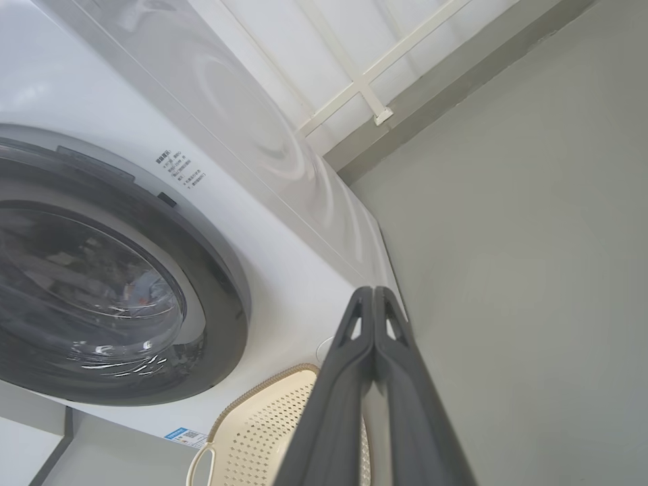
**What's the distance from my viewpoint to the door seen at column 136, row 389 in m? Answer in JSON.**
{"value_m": 0.615}

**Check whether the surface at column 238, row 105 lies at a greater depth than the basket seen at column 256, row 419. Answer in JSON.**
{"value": false}

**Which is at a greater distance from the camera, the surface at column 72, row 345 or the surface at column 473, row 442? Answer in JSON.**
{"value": "surface at column 72, row 345"}

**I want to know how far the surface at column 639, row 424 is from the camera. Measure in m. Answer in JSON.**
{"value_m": 0.316}

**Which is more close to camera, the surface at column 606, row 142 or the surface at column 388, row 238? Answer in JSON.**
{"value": "surface at column 606, row 142"}

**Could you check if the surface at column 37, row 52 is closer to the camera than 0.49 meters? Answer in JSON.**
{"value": true}

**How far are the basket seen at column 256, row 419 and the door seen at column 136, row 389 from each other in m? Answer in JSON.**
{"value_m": 0.232}

